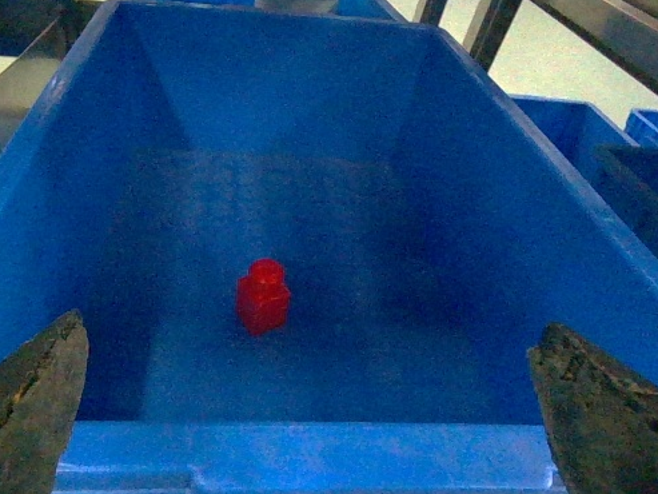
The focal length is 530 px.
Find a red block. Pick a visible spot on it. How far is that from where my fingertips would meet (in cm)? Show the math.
Where the fingertips would meet: at (309, 332), depth ≈ 10.1 cm
Red block: at (260, 293), depth ≈ 40.5 cm
Forward = object depth − fingertip depth = 40.5 − 10.1 = 30.4 cm
Right of the fingertips ≈ -1.0 cm
Down from the fingertips ≈ 3.9 cm
Straight-line distance = √(forward² + right² + down²) = √(30.4² + (-1.0)² + 3.9²) = 30.7 cm
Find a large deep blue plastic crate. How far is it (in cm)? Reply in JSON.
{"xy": [198, 140], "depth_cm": 63.9}
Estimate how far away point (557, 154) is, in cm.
36.5
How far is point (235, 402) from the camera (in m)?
0.379
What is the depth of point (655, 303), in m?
0.265
